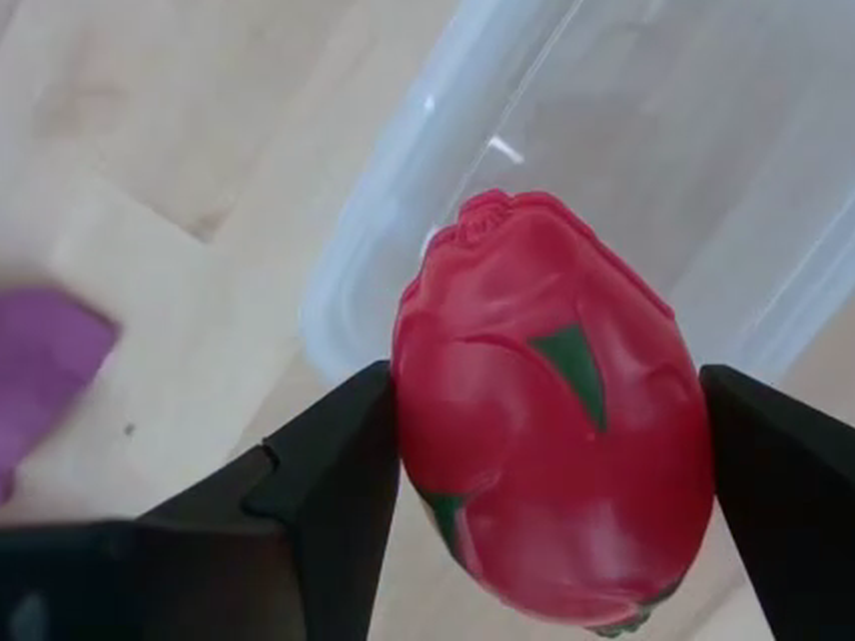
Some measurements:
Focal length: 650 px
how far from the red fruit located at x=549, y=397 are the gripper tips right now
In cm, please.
The gap is 2.4 cm.
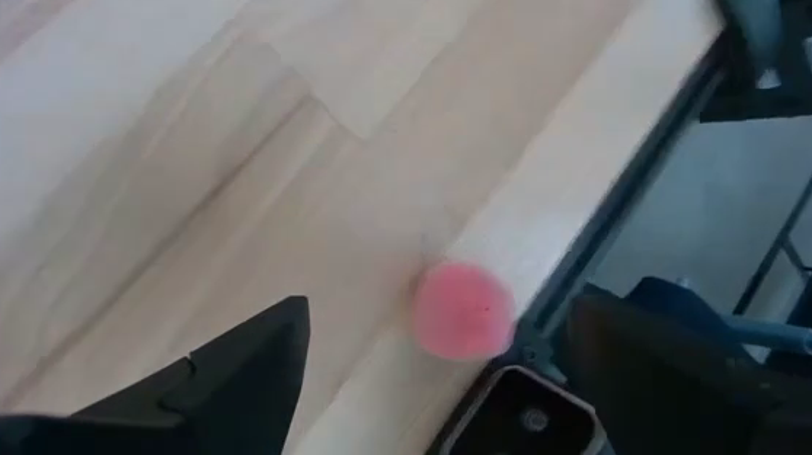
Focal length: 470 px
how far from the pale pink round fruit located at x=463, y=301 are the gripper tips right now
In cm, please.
The gap is 3.2 cm.
